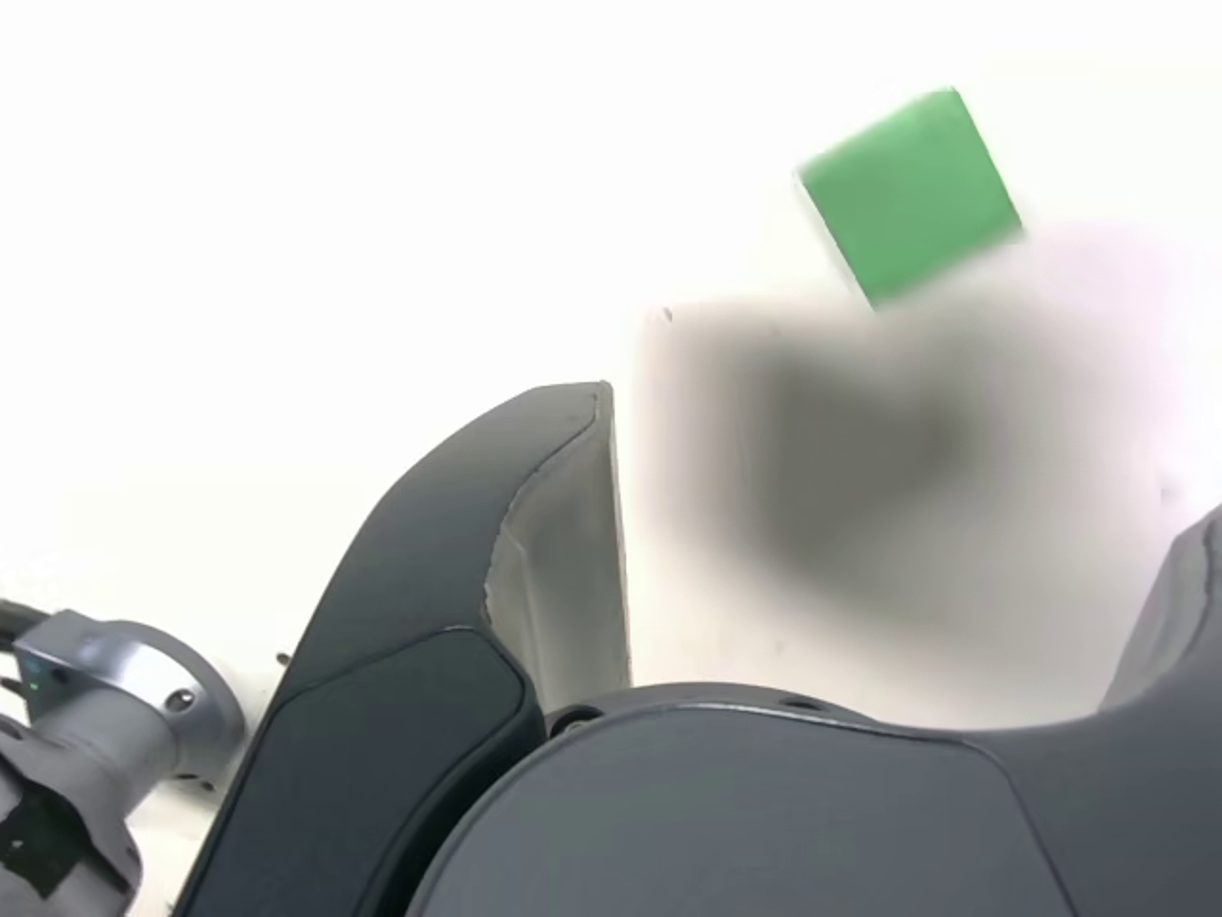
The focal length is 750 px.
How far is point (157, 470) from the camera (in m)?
0.339
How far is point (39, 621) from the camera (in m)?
0.392
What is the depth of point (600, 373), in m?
0.270
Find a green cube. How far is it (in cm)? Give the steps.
Position in the image: (909, 195)
Endpoints: (874, 126), (948, 267)
Apparent size = sqrt((948 - 874)**2 + (267 - 126)**2) = 159 px
Actual size ~ 4.1 cm
Distance = focal length * actual size / apparent size = 750 * 4.1 / 159 = 19.3 cm
